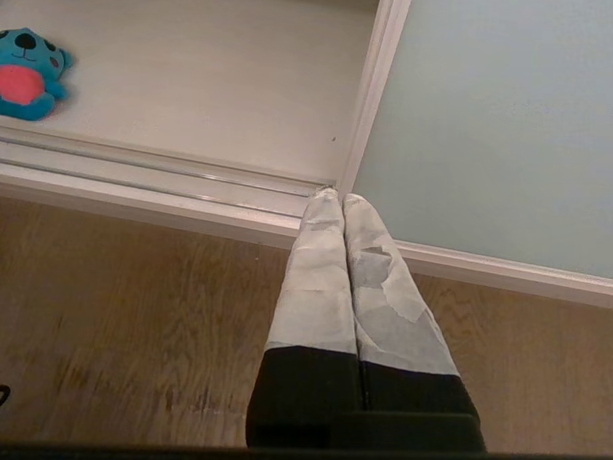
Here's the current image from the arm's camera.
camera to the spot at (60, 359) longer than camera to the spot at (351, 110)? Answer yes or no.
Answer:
No.
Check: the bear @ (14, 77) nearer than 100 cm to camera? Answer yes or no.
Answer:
Yes.
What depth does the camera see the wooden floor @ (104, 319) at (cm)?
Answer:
Approximately 69.3 cm.
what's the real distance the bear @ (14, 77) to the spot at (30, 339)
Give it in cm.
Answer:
Approximately 42.7 cm.
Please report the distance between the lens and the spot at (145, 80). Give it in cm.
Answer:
Approximately 79.4 cm.
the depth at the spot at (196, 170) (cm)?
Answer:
Approximately 73.6 cm.
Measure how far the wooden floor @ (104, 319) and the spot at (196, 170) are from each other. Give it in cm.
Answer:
Approximately 29.0 cm.
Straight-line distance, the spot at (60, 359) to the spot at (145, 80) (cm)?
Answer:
Approximately 50.8 cm.
